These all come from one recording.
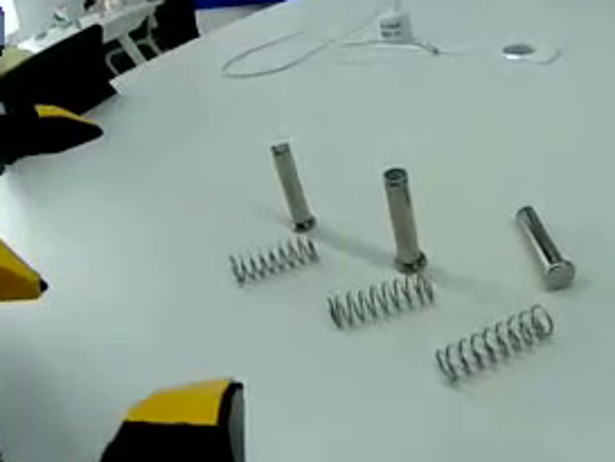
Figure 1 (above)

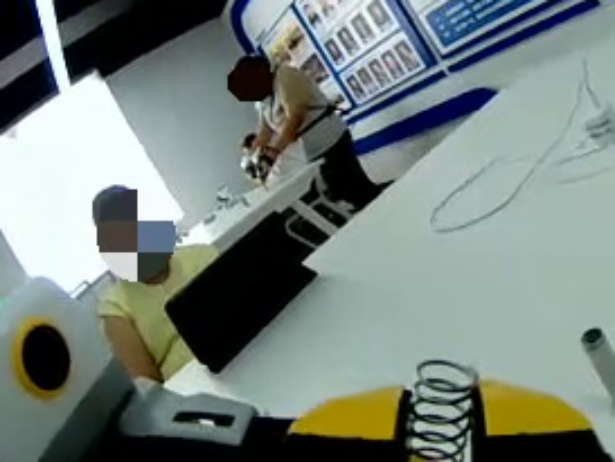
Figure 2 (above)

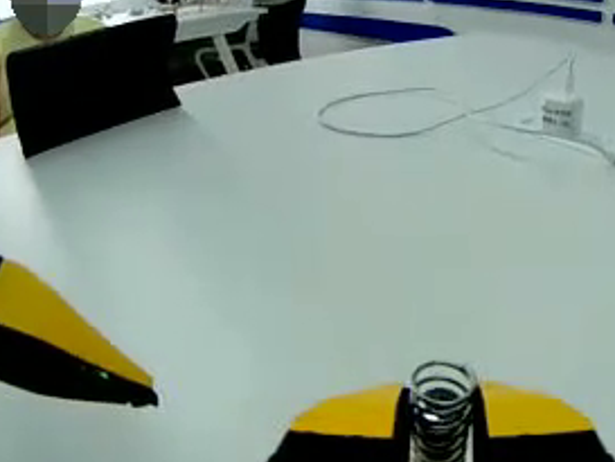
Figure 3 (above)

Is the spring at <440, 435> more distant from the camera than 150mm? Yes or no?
no

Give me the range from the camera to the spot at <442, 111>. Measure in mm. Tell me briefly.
Maybe 494mm.

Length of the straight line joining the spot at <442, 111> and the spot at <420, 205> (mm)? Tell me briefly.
Roughly 222mm in a straight line.

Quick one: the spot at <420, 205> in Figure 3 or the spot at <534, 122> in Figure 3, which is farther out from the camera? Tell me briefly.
I'd go with the spot at <534, 122> in Figure 3.

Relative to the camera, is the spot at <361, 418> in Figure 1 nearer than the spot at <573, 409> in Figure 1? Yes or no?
no

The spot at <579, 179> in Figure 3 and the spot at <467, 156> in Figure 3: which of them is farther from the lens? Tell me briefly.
the spot at <467, 156> in Figure 3

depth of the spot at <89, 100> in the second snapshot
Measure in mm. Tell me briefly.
Roughly 4219mm.

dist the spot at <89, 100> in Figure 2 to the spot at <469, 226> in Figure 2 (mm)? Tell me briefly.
Somewhere around 4555mm.

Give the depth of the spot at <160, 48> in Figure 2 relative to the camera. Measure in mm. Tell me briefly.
The camera is 4514mm from the spot at <160, 48> in Figure 2.

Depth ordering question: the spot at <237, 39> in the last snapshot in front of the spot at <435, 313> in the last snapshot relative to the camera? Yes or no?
no

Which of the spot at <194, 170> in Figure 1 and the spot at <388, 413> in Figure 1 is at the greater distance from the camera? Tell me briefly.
I'd go with the spot at <194, 170> in Figure 1.

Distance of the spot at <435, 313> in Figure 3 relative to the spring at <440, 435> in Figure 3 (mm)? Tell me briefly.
Straight line: 118mm.

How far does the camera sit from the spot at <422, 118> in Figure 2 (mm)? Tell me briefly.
3381mm.

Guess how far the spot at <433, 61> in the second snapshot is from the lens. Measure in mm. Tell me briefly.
2919mm from the camera.

